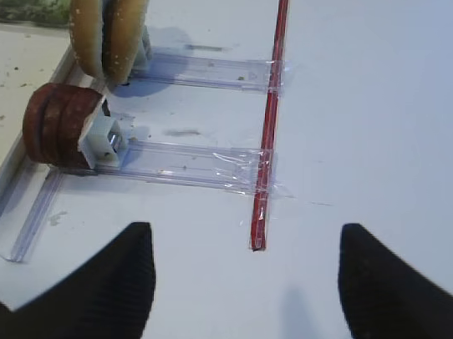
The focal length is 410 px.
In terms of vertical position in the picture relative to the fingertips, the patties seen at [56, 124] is further up.
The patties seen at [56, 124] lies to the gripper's left.
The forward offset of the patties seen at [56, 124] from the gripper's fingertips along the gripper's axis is 176 millimeters.
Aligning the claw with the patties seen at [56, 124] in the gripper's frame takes 133 millimeters left and 22 millimeters down.
